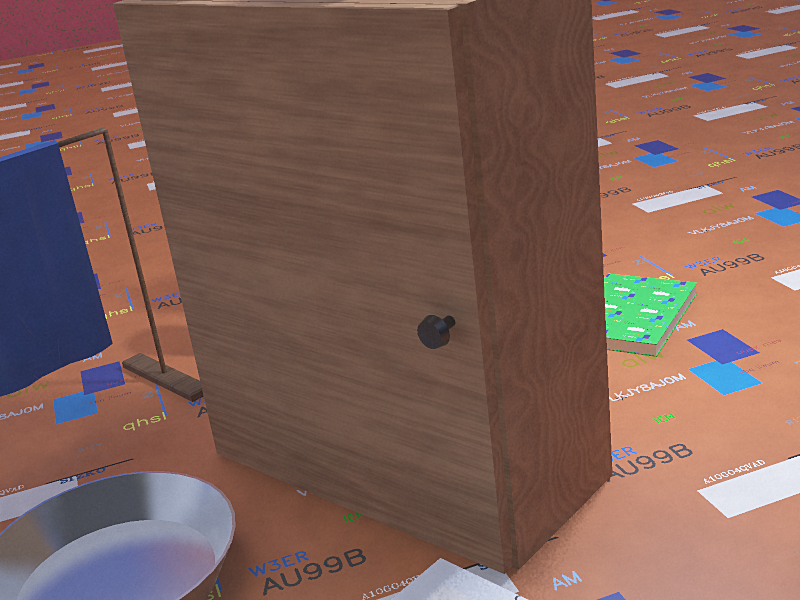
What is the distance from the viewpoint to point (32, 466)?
1202 millimetres

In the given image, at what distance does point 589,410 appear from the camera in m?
0.99

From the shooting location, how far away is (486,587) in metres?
0.84

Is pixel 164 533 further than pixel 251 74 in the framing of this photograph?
Yes

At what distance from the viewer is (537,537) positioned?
0.96m

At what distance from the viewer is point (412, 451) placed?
3.107 feet

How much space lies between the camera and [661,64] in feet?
8.27

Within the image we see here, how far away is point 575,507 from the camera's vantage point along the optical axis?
1.00 metres

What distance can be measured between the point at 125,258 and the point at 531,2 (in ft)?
3.74

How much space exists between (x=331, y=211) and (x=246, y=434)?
1.091ft

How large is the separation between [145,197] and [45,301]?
0.89 m

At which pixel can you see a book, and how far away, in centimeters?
(643,311), 132.8 centimeters

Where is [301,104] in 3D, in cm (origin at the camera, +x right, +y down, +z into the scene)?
(-8.0, -15.9, 85.9)

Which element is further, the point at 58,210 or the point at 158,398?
the point at 158,398

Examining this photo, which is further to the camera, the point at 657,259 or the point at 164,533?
the point at 657,259

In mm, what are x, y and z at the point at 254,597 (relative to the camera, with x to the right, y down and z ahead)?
(-131, 268, 950)

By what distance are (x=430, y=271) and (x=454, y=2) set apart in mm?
211

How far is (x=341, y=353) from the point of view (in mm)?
956
